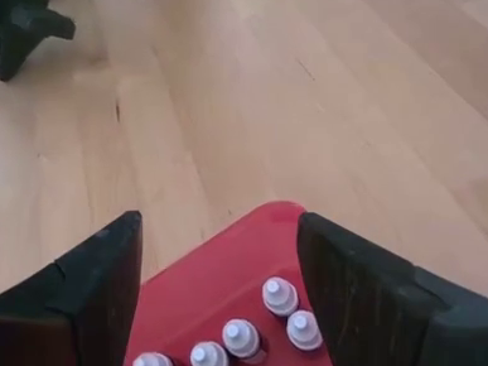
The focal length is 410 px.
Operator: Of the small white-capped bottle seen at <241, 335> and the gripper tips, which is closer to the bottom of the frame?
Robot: The small white-capped bottle seen at <241, 335> is closer to the bottom edge than the gripper tips.
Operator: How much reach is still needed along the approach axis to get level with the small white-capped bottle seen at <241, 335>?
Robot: Roughly 6.5 centimetres ahead of the tips.
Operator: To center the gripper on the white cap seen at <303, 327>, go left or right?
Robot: I'd say right.
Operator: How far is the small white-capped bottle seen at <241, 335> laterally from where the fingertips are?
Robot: Looks like 1.7 centimetres to the right.
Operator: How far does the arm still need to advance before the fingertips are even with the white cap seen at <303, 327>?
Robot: Estimated 6.1 centimetres.
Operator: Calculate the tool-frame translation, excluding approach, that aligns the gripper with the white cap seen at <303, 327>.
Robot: It's 4.6 centimetres to the right and 8.5 centimetres down in the gripper's frame.
